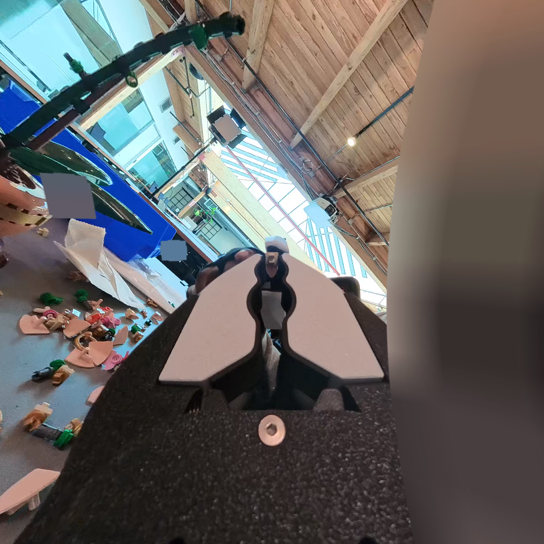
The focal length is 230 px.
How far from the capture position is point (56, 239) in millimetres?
292

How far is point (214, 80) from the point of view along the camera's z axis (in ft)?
12.961

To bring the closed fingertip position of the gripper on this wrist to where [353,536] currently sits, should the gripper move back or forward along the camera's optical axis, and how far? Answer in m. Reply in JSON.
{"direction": "back", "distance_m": 0.107}

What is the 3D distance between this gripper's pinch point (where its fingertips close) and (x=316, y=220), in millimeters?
4379

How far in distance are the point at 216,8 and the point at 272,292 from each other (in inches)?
207.50

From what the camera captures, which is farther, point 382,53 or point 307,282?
point 382,53

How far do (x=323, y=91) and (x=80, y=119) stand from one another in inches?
146.59

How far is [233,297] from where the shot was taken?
93 mm

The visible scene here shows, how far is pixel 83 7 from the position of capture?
3.713m

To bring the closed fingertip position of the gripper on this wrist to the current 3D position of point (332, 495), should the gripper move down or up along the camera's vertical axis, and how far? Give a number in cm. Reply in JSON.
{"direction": "down", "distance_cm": 4.9}

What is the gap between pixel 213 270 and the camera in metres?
0.191

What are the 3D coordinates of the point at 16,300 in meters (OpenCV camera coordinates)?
(-0.191, 0.021, 0.170)

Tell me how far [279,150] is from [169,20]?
2631 mm

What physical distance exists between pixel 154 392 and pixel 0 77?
263.3cm

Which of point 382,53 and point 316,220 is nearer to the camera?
point 382,53

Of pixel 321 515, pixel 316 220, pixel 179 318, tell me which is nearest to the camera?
pixel 321 515

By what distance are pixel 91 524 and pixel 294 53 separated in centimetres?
429.1

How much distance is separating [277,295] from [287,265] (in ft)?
0.113

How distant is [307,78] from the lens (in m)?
3.221

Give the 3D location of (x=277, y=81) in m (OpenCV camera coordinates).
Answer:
(0.084, -3.063, 3.669)

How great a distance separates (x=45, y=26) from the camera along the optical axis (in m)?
3.580

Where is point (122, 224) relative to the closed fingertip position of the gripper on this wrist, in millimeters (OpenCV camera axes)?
(-259, -73, 252)

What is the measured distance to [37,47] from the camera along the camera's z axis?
12.143 ft

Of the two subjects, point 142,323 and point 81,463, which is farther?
point 142,323

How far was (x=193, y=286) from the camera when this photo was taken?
210 millimetres

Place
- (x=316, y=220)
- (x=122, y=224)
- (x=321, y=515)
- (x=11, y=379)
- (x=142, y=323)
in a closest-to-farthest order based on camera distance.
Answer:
(x=321, y=515) → (x=11, y=379) → (x=142, y=323) → (x=122, y=224) → (x=316, y=220)

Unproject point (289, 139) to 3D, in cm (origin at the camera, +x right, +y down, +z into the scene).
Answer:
(32.4, -250.5, 431.6)
